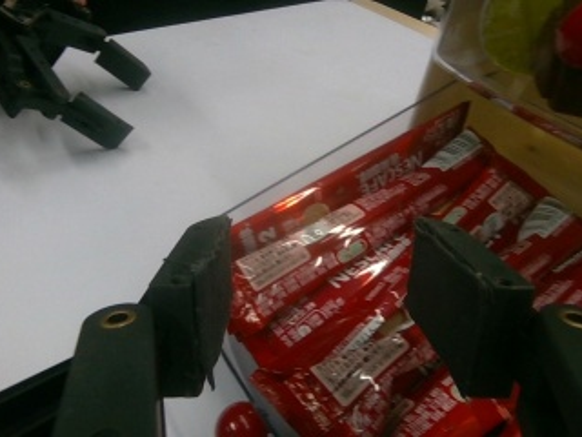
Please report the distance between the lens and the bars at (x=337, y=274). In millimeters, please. 157 mm.
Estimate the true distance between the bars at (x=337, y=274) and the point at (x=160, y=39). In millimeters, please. 373 mm.
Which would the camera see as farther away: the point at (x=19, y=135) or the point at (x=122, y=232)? The point at (x=19, y=135).
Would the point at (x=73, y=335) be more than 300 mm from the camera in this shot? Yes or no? No.
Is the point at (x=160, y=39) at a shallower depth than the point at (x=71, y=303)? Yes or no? No.
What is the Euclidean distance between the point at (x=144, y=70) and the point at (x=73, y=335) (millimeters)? 236 mm.
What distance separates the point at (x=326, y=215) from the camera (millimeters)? 163 mm.
